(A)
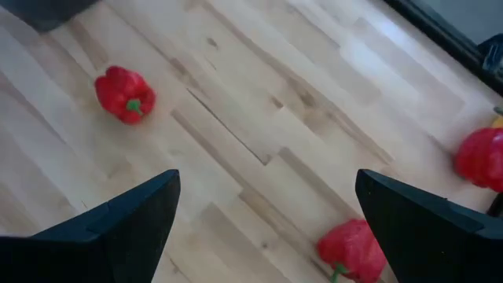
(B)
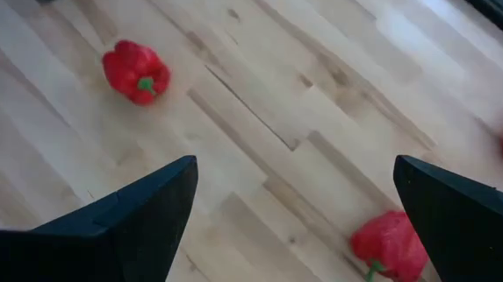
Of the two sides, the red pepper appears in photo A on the left.
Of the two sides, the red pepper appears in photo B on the left.
